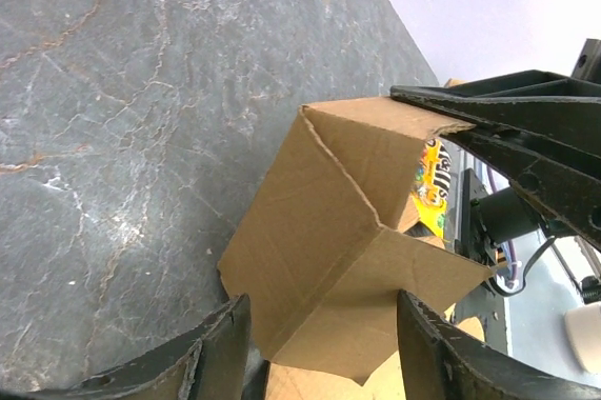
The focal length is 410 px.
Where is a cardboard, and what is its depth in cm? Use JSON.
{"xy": [318, 256], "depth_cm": 14.1}
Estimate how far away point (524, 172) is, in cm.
17.1
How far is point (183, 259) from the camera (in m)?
0.186
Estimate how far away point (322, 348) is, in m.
0.169
